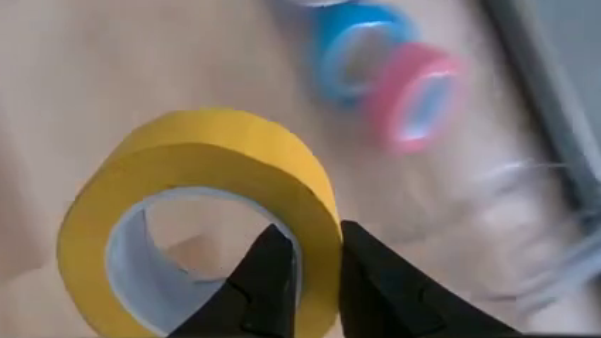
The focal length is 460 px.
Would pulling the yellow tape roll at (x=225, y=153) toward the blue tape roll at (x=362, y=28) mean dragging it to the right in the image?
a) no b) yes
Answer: b
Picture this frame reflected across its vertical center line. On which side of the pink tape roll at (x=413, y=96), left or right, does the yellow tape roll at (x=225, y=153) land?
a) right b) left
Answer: a
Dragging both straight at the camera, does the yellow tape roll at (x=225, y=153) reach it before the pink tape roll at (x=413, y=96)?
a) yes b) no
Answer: a
